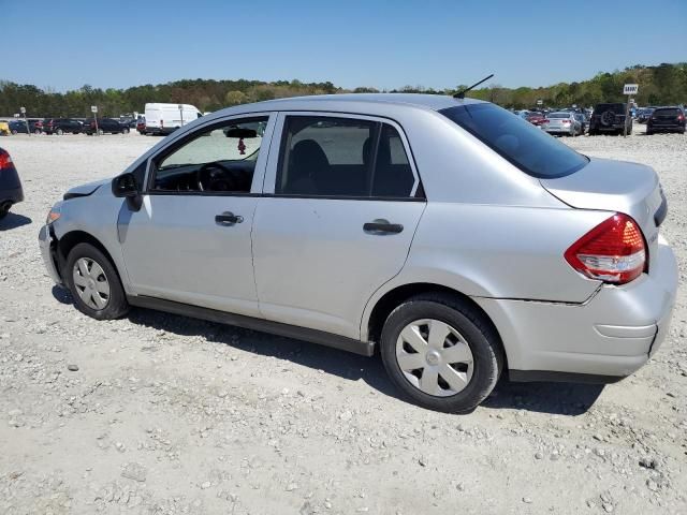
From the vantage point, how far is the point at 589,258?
2615 millimetres

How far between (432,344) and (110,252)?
2.72 meters

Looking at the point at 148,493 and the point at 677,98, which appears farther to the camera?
the point at 677,98

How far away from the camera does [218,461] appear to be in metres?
2.87

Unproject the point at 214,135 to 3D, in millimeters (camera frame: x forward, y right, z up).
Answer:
(4094, -972, 916)

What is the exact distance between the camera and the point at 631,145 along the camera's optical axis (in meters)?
22.1

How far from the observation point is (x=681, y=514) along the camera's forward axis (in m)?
2.41

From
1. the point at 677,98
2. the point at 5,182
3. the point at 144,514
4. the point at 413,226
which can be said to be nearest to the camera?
the point at 144,514

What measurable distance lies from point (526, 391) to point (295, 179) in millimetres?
1987

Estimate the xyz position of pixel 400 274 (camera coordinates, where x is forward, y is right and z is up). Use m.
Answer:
(3.04, 0.32, -0.09)

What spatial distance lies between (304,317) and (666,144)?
910 inches

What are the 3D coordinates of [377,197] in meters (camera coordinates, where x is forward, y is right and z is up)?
(3.12, 0.19, 0.34)

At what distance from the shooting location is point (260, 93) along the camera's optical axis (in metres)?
64.8

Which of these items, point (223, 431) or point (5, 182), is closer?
point (223, 431)

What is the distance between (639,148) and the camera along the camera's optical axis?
20484 mm

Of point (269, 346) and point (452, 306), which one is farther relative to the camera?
point (269, 346)

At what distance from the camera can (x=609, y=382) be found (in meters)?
2.86

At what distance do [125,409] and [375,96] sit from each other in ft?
8.33

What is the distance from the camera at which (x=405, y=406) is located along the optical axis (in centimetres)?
334

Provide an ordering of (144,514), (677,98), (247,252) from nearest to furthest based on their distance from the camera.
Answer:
(144,514) → (247,252) → (677,98)

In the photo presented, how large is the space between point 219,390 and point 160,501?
1045mm

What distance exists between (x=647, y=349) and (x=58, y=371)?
12.3ft

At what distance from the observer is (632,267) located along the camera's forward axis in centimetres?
263
